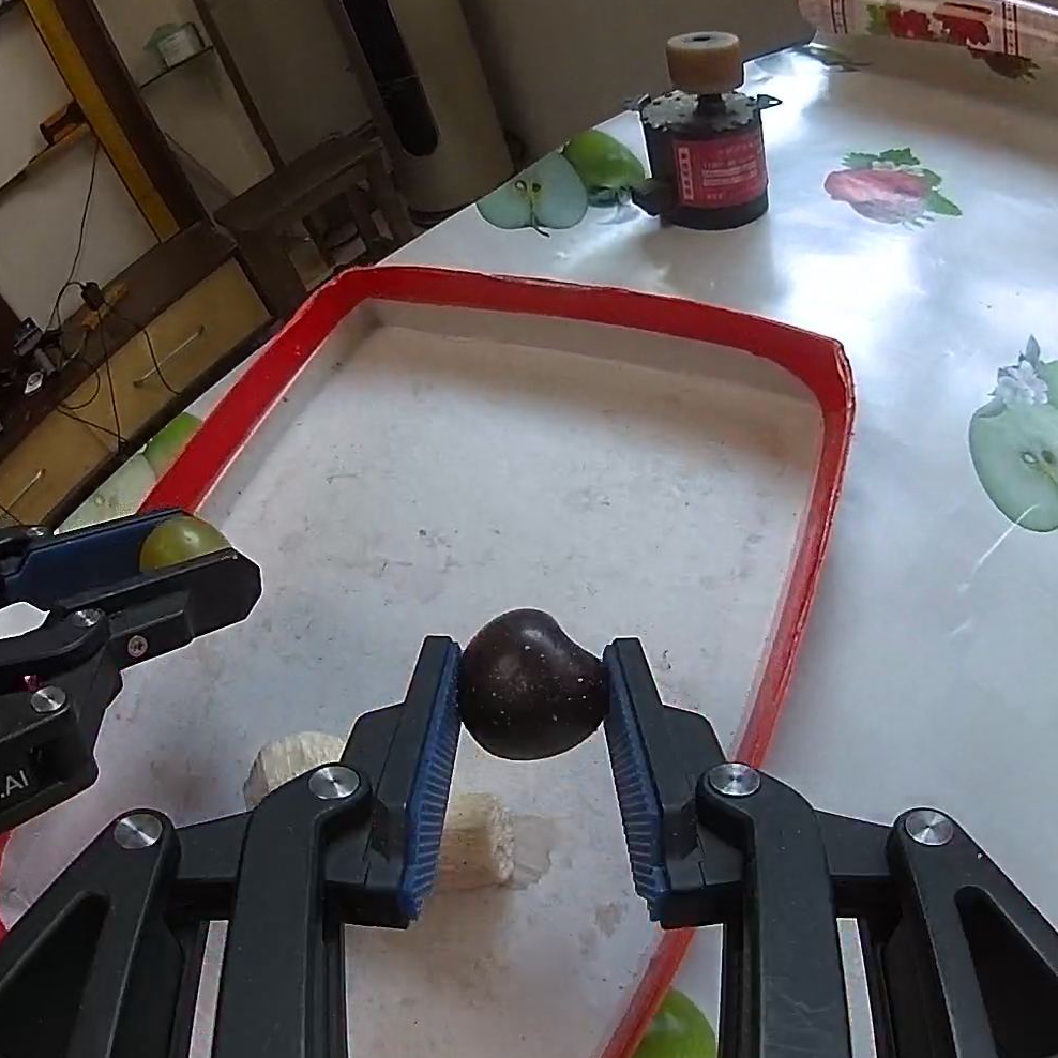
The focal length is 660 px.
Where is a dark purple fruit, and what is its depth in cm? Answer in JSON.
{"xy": [532, 698], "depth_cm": 11.0}
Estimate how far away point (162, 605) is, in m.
0.134
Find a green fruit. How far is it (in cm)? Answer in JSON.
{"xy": [181, 543], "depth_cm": 15.8}
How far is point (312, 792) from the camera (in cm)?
7.2
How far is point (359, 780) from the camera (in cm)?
7.5
